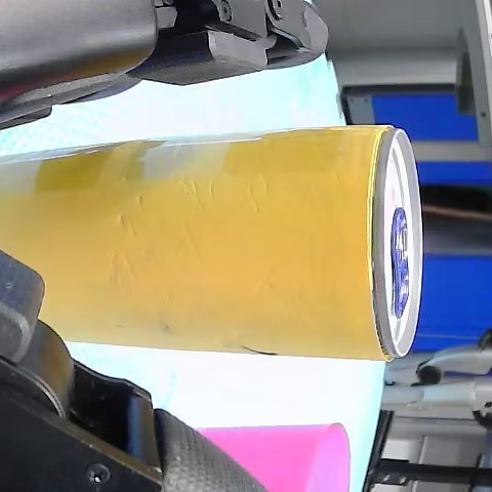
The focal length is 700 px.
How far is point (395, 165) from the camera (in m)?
0.143
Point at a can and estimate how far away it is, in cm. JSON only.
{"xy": [273, 243], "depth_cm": 14.0}
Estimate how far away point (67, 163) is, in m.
0.172
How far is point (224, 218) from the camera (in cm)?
14.5
